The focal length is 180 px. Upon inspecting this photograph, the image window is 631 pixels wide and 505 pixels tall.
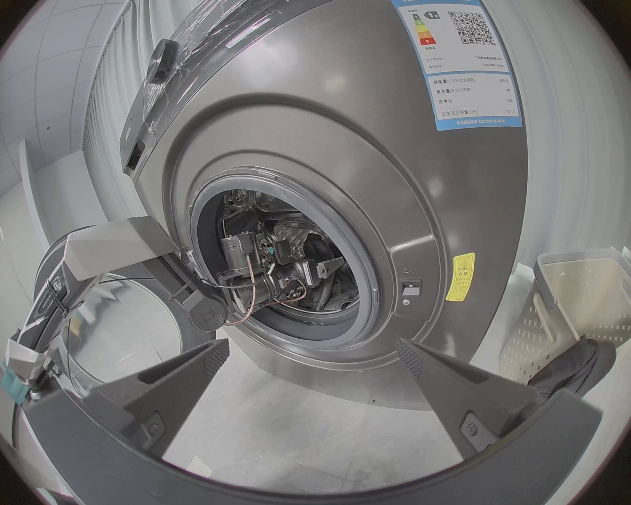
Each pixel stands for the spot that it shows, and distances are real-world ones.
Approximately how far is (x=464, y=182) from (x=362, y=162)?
0.076 metres

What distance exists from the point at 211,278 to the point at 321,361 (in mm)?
284

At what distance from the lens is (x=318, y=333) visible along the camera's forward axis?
1.087ft

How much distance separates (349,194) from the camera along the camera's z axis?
14.9 cm

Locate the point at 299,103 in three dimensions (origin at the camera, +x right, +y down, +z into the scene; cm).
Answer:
(-1.1, -11.4, 11.3)

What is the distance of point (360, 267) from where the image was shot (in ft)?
0.582

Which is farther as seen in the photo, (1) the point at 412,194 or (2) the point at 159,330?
(2) the point at 159,330

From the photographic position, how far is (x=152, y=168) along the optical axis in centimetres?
21.6

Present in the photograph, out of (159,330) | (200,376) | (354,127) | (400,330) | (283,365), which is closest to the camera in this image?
(200,376)

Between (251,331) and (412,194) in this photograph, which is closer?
(412,194)

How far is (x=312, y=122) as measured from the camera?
0.397 ft

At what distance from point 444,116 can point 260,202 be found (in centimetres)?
55.7

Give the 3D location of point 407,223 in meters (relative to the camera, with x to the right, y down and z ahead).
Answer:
(0.076, -0.024, 0.140)

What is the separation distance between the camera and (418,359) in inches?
2.85

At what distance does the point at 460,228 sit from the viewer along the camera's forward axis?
0.118m

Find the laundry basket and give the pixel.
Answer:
(601, 289)

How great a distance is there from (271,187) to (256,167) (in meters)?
0.029

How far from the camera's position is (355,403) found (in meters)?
0.432
